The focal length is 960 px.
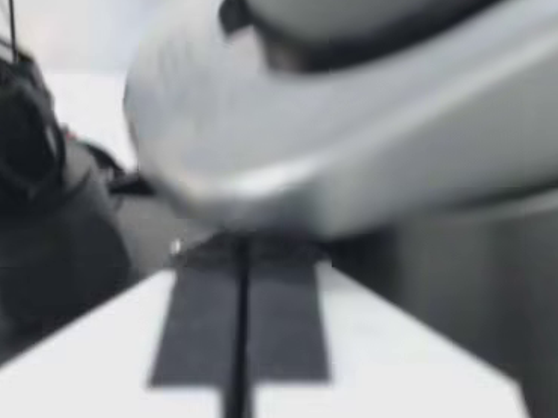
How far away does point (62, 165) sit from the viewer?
2.028 feet

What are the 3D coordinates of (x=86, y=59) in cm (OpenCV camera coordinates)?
(-20.1, -15.6, 100.3)

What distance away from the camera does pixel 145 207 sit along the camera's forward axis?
71.5cm

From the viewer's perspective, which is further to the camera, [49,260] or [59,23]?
[59,23]

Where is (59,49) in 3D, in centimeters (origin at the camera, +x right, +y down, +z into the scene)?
(-23.0, -16.8, 100.8)

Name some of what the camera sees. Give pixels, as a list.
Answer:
- lid [462, 107]

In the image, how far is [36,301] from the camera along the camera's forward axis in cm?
60.0

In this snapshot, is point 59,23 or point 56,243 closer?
point 56,243

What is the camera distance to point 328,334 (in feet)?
0.273

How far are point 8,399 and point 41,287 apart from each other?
0.543 metres

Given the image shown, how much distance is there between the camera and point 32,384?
0.242 ft

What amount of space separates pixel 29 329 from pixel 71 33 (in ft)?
1.528

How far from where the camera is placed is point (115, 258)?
629mm

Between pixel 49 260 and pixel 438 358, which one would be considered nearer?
pixel 438 358

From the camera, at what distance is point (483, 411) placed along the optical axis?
0.227ft

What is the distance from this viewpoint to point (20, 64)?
574mm

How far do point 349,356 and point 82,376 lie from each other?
0.071 feet

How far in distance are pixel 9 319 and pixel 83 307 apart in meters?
0.047
